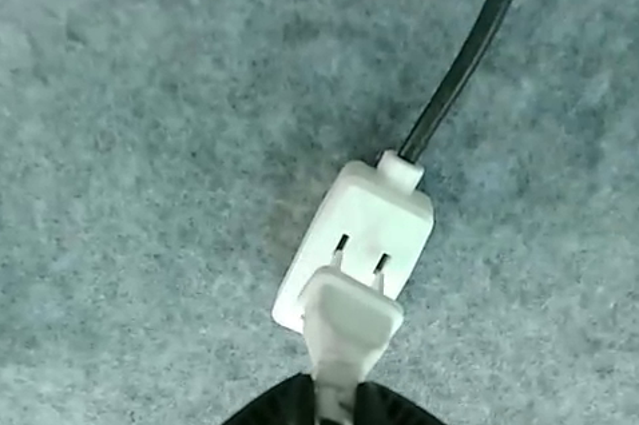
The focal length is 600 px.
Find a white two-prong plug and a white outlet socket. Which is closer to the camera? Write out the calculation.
White two-prong plug: pixel (346, 322), depth ≈ 13.4 cm
White outlet socket: pixel (357, 235), depth ≈ 16.0 cm
Comparison: 13.4 < 16.0
Closer to the camera: white two-prong plug
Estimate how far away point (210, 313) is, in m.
0.191
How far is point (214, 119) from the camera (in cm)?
16.3
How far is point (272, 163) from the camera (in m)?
0.168
